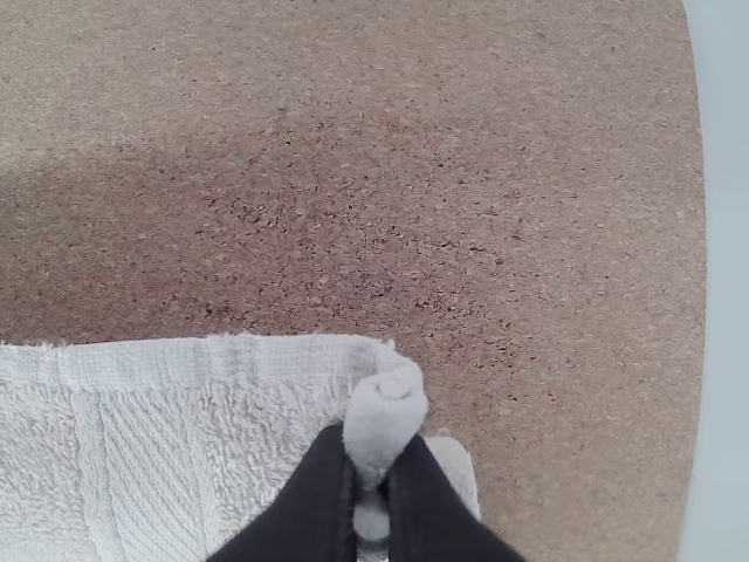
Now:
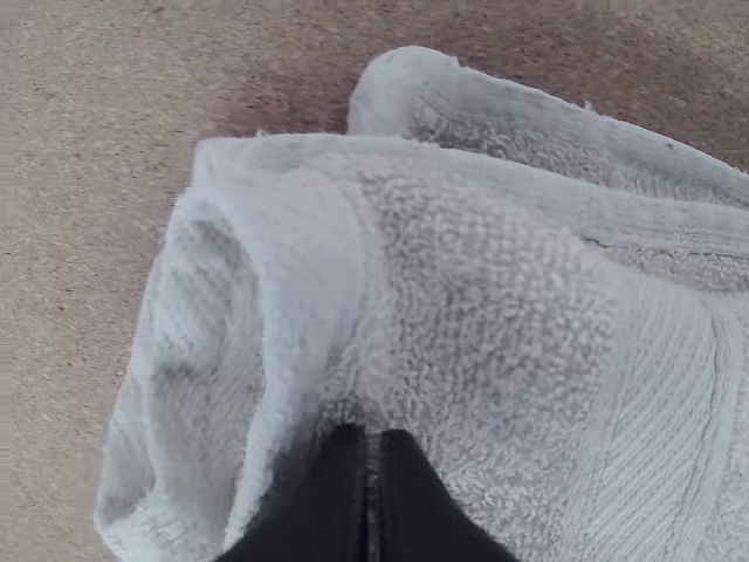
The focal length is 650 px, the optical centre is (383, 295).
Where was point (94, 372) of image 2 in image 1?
out of view
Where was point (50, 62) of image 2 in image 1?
out of view
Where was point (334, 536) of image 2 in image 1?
on the gripper
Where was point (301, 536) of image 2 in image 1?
on the gripper
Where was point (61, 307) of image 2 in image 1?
out of view
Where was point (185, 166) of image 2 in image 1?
out of view
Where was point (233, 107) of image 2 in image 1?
out of view
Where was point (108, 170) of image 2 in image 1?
out of view
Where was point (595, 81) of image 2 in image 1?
out of view
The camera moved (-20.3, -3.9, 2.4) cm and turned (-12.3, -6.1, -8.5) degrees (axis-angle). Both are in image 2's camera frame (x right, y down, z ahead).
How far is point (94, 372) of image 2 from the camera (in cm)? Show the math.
Same point in image 1: out of view, so can't triangulate
Estimated depth: about 14.1 cm
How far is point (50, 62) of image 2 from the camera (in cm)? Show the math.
Same point in image 1: out of view, so can't triangulate
Estimated depth: about 12.6 cm
